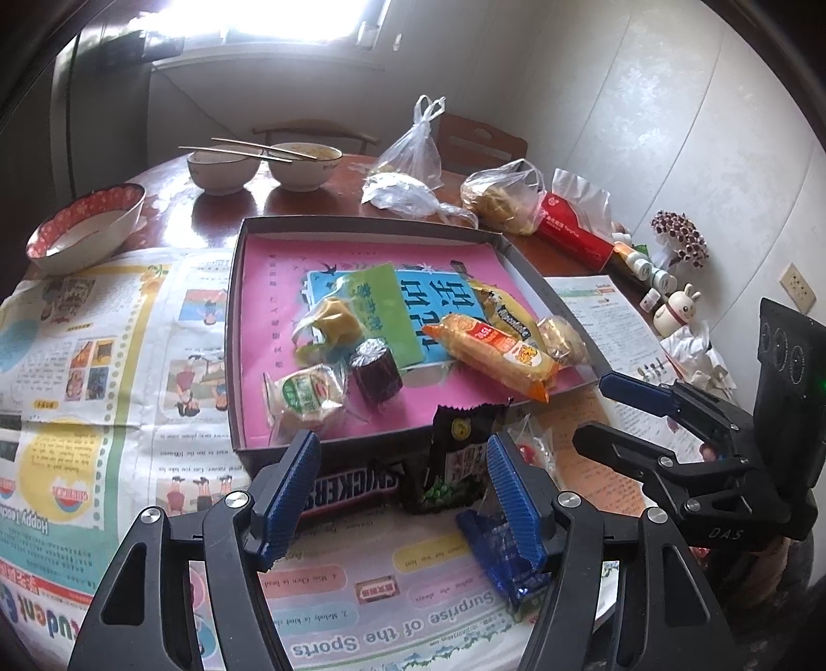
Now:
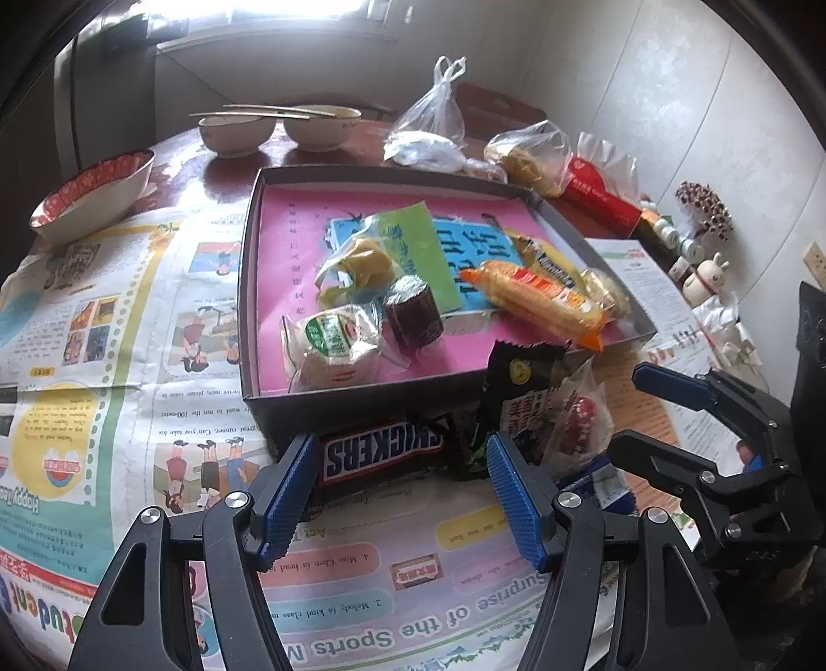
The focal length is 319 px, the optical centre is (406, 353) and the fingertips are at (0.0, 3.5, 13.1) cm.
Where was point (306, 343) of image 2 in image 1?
[283, 402]
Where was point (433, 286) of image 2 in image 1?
[395, 344]
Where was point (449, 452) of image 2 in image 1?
[404, 492]
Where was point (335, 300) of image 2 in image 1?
[310, 355]
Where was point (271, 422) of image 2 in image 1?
[256, 465]
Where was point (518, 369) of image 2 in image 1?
[459, 427]
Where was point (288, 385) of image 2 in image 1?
[269, 433]
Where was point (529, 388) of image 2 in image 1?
[470, 442]
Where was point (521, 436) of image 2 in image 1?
[466, 480]
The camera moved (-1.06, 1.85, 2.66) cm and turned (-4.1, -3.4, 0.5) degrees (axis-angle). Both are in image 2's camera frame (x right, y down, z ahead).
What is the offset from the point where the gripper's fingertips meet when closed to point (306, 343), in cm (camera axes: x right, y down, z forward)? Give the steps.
Match in image 1: (283, 402)
Lens distortion: too large to triangulate
Depth by eye ≈ 13.3 cm
Right of the camera = (x - centre x) × depth / focal length = (306 - 406) × 13.3 / 319 = -4.2 cm
Down from the camera = (y - centre y) × depth / focal length = (343 - 353) × 13.3 / 319 = -0.4 cm
From the fingertips = (right, down, depth) - fingertips = (-4.2, -0.4, 13.3) - (0.0, 3.5, 13.1) = (-4.2, -3.9, 0.2) cm
Between the fingers? no
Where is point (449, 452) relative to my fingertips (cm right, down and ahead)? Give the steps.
Match in image 1: (404, 492)
Lens distortion: too large to triangulate
Depth by eye ≈ 14.1 cm
Right of the camera ≈ 2.0 cm
Down from the camera ≈ 4.6 cm
From the fingertips = (right, down, depth) - fingertips = (2.0, 4.6, 14.1) - (0.0, 3.5, 13.1) = (2.0, 1.1, 1.0) cm
Between the fingers? maybe
